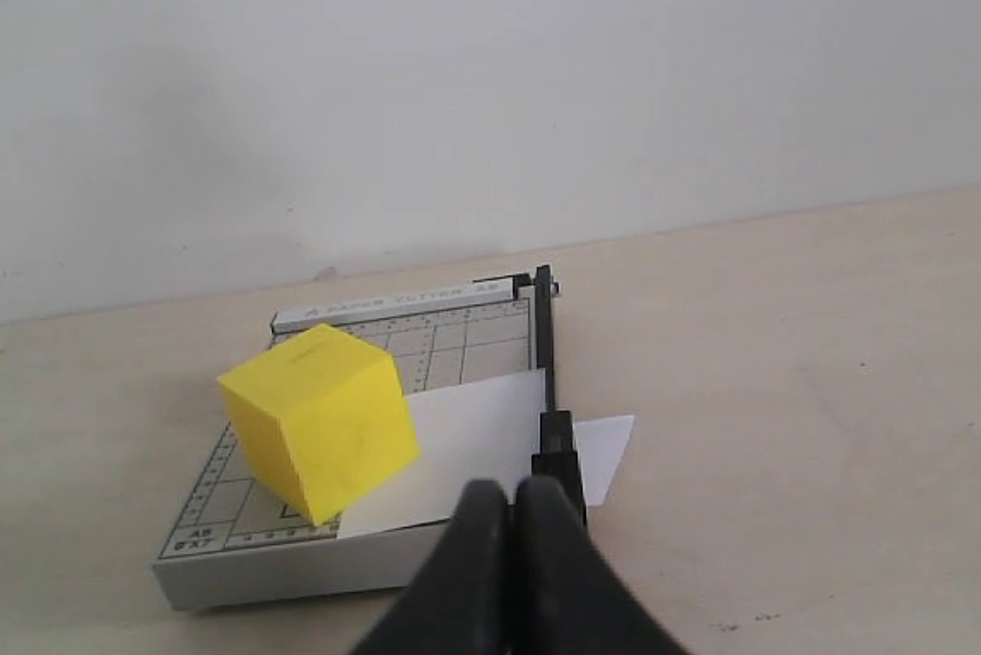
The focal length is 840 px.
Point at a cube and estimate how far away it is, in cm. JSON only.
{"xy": [322, 423], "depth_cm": 37.1}
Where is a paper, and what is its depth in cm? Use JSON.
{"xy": [602, 448], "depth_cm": 46.1}
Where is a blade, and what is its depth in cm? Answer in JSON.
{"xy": [547, 341], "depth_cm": 48.6}
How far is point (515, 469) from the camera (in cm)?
39.6
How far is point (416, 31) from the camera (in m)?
0.62
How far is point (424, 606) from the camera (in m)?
0.08
